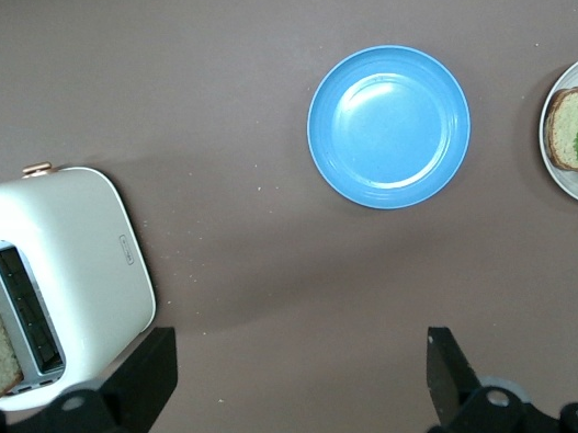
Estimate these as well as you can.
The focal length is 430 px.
How wide must the gripper open to fit around the blue plate (centimeters)?
19.9 centimeters
